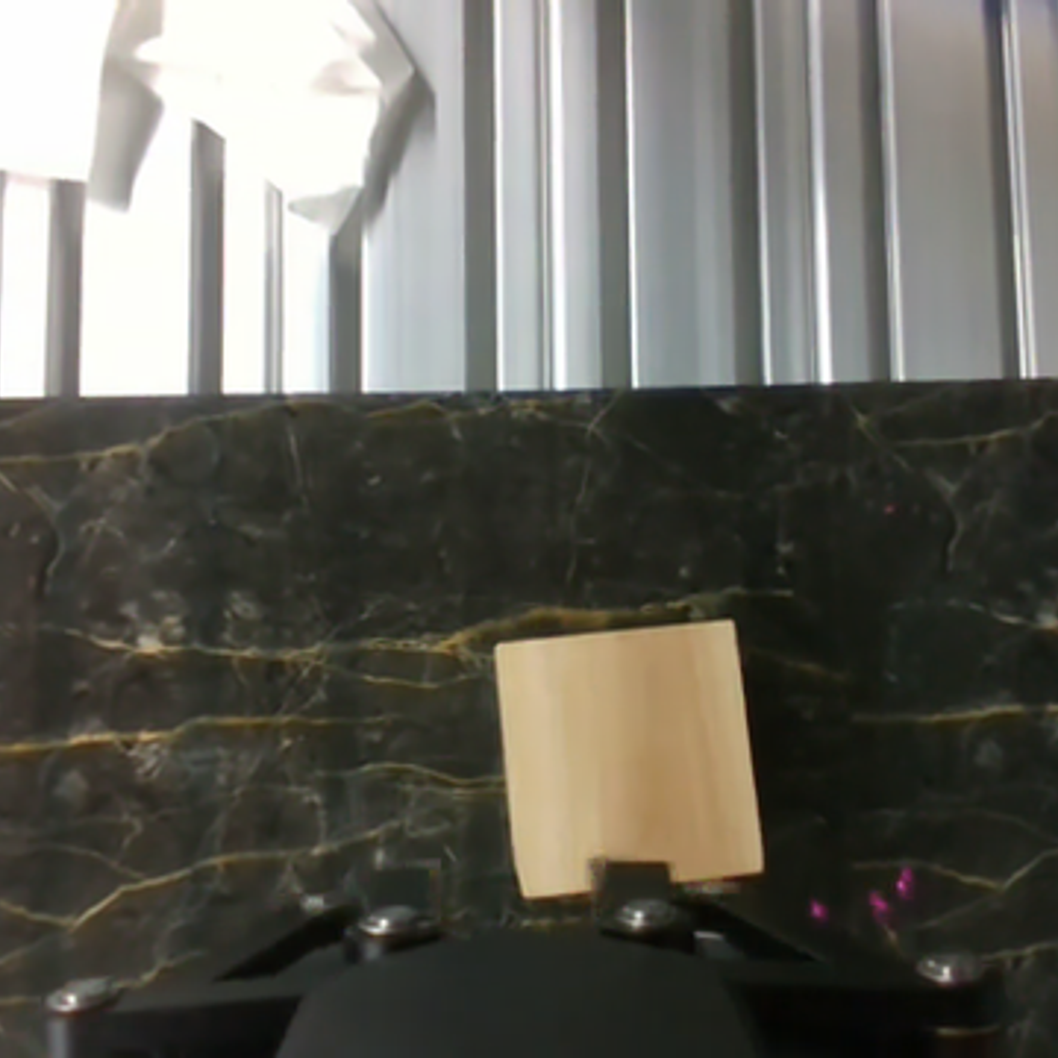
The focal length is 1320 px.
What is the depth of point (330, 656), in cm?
37.7
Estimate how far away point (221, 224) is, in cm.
39.1
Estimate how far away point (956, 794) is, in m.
0.383
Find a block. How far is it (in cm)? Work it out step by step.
Position in the image: (624, 756)
Edges: (503, 772), (751, 746)
Apparent size = √((751 - 503)² + (772 - 746)²) = 249 px
Real size ≈ 6.1 cm
Distance = focal length × real size / apparent size = 1320 × 6.1 / 249 = 32.3 cm
